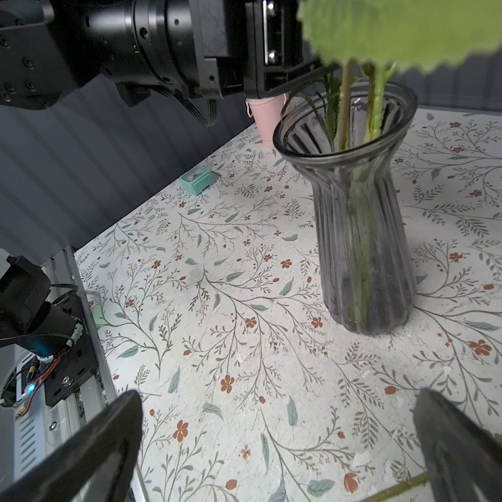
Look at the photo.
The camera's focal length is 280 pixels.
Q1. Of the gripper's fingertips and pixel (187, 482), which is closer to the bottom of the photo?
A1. Pixel (187, 482) is nearer the bottom of the photo than the gripper's fingertips.

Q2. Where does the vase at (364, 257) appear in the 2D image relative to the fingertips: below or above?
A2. In the 2D image, the vase at (364, 257) is above the fingertips.

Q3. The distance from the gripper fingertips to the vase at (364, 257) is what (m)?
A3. The gap from the gripper tips to the vase at (364, 257) is around 0.171 m.

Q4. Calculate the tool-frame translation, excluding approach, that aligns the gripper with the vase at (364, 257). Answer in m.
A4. The sideways and vertical offset from the gripper's axis to the vase at (364, 257) is 0.068 m to the right and 0.030 m down.

